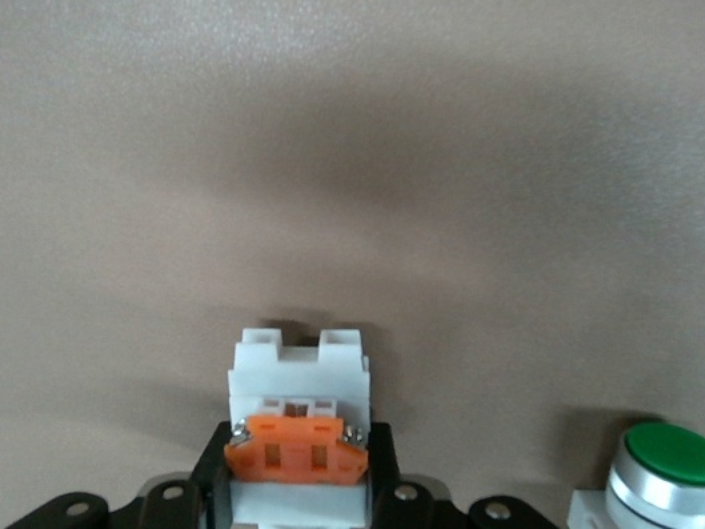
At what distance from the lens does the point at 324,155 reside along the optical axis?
136 mm

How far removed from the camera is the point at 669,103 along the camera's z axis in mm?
130

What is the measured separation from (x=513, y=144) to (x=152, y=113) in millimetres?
94

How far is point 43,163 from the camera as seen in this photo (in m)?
0.139

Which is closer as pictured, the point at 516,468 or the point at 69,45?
the point at 69,45

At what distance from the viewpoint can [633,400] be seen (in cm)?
15.7

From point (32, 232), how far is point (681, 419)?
20.1cm

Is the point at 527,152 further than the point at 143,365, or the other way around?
the point at 143,365

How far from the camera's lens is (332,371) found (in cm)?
14.0

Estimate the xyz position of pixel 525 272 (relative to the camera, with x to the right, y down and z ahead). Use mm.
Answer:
(48, 2, 145)

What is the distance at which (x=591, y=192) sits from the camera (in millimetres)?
138

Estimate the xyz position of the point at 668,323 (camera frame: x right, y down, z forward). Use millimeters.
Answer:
(90, 17, 148)

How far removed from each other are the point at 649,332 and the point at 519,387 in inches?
1.56

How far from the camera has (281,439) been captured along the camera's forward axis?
0.434 ft

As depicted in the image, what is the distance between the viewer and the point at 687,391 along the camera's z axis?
155 millimetres

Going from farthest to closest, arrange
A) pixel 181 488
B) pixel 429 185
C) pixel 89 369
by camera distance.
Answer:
pixel 89 369, pixel 429 185, pixel 181 488
